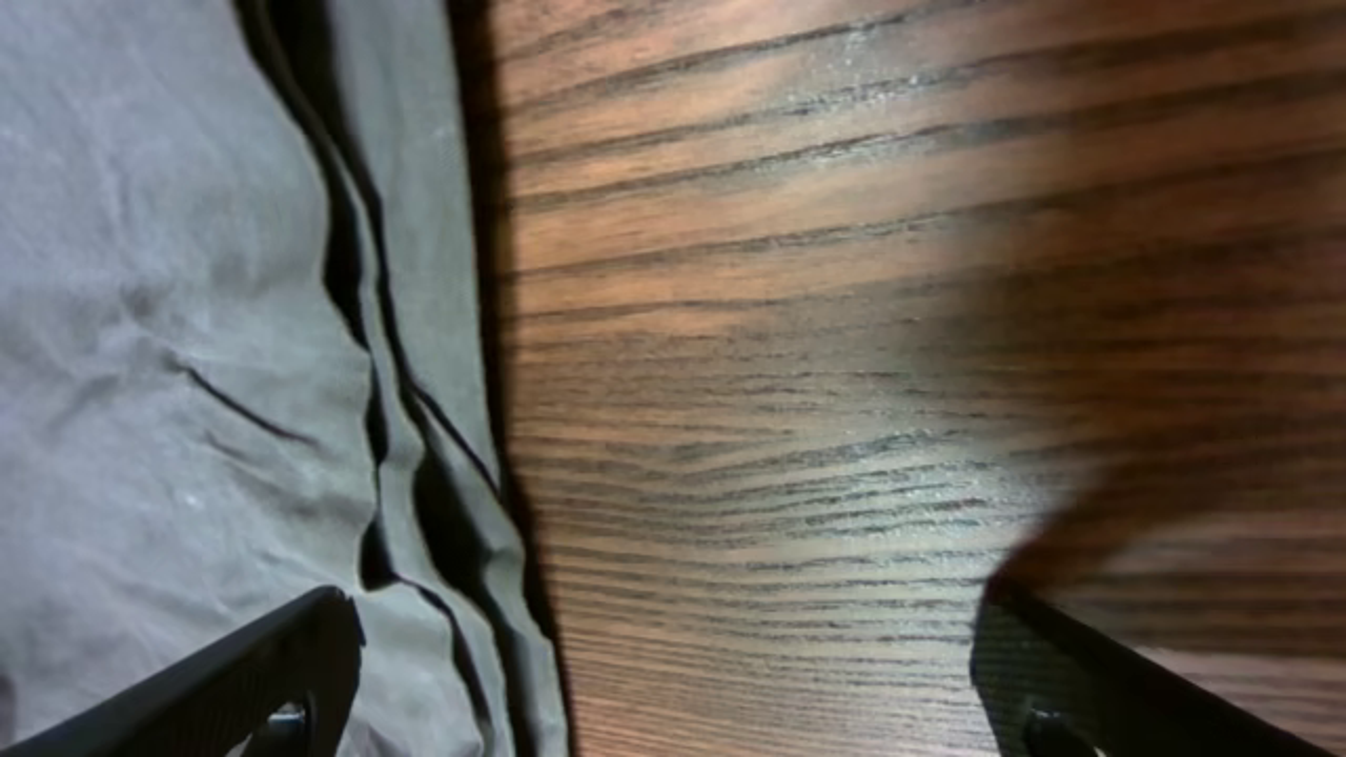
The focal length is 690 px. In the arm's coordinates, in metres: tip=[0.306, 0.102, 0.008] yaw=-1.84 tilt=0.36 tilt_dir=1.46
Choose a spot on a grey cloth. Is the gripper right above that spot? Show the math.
Grey cloth: at (245, 430)
Where the gripper would land: (709, 537)
Offset right in the image ≈ -0.094 m
Offset up in the image ≈ 0.003 m
Image right, in the arm's axes = (cos(yaw), sin(yaw)) = (cos(-1.84), sin(-1.84)) = (-0.266, -0.964)
Image up, in the arm's axes = (-sin(yaw), cos(yaw)) = (0.964, -0.266)
Move = offset right × image right + offset up × image up = -0.094 × (-0.266, -0.964) + 0.003 × (0.964, -0.266) = (0.028, 0.090) m
Target = tip + move = (0.306, 0.102) + (0.028, 0.090) = (0.334, 0.192) m
Distance to move = √(0.028² + 0.090²) = 0.094 m
Lined up (within 0.02 m)? 0.094 ≥ 0.02, so no
